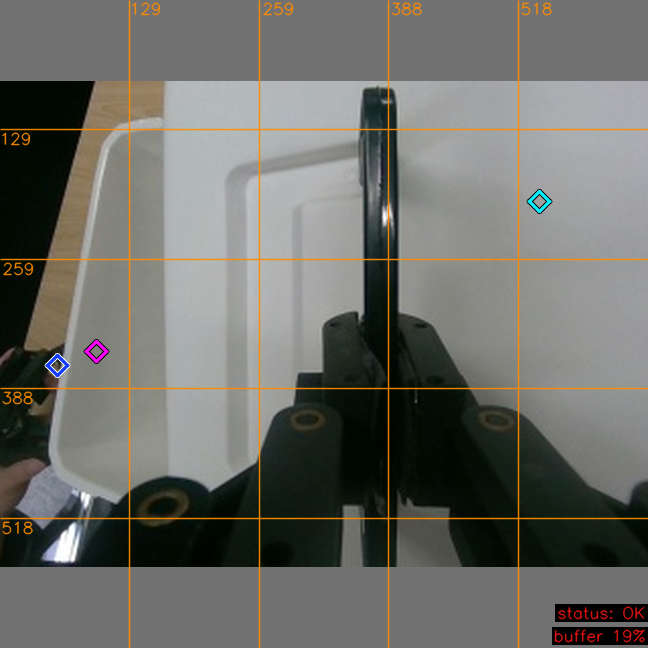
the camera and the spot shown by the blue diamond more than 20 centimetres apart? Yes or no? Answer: Yes
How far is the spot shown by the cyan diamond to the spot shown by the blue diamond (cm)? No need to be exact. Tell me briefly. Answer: Looks like 46 centimetres.
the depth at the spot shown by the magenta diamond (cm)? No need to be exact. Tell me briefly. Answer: Its depth is about 31 centimetres.
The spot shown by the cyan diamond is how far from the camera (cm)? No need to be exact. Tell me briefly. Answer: It's roughly 15 centimetres from the lens.
